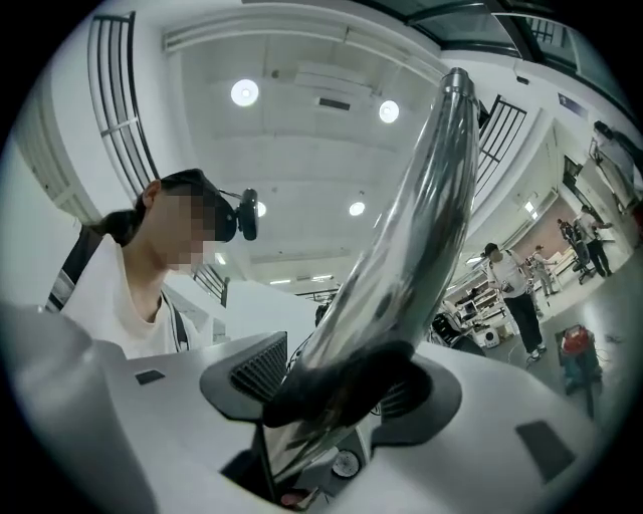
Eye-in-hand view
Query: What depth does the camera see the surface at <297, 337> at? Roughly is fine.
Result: 396 centimeters
